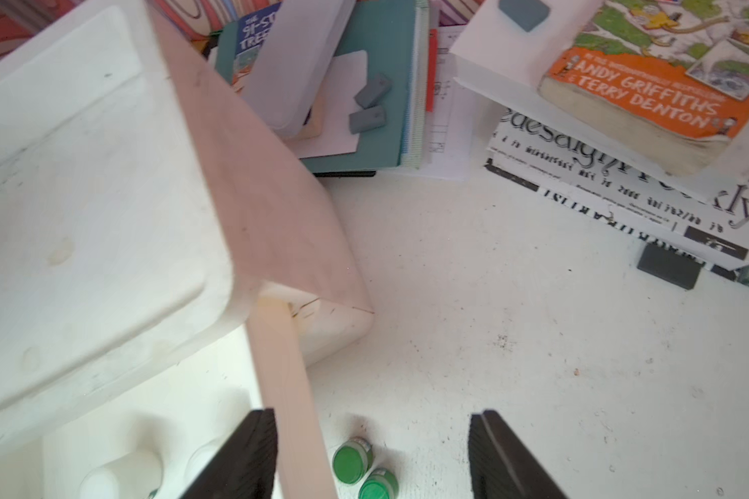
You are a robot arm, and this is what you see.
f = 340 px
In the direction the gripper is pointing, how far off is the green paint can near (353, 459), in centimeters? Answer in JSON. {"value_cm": 14.1}
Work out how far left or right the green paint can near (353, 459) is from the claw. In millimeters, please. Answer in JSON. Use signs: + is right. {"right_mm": -29}
